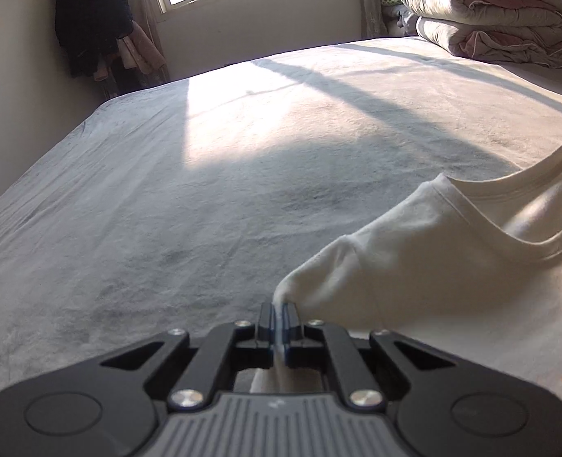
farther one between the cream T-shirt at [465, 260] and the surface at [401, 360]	The cream T-shirt at [465, 260].
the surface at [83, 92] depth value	1.802 meters.
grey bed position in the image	[199, 178]
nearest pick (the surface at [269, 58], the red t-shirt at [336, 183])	No red t-shirt visible.
